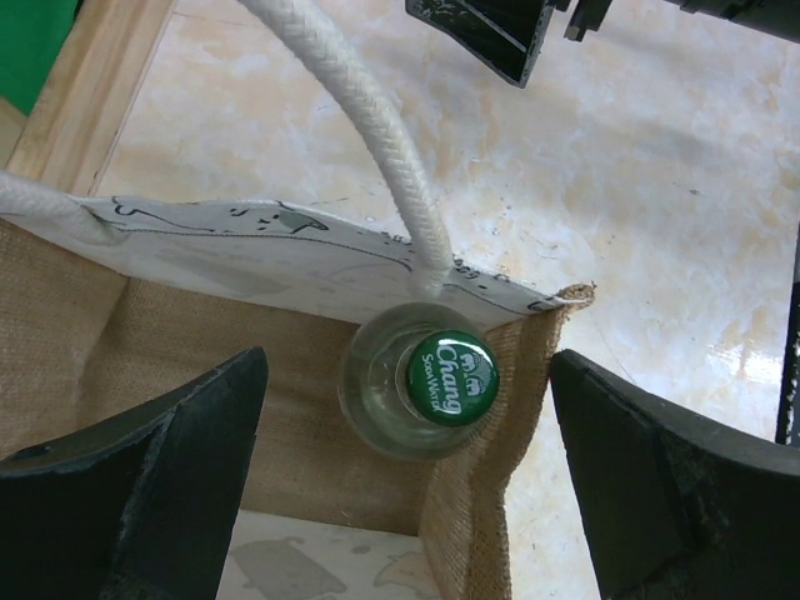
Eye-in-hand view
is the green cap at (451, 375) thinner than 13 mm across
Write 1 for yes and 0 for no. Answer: 0
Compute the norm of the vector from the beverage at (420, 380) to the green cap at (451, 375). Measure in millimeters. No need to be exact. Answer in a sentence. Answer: Going straight from the beverage at (420, 380) to the green cap at (451, 375) covers 9 mm.
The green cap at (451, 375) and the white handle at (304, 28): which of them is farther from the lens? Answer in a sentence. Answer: In terms of distance to the camera, between the green cap at (451, 375) and the white handle at (304, 28) the larger belongs to the green cap.
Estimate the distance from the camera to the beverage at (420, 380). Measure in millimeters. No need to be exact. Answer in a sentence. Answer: The beverage at (420, 380) is at a depth of 134 mm.
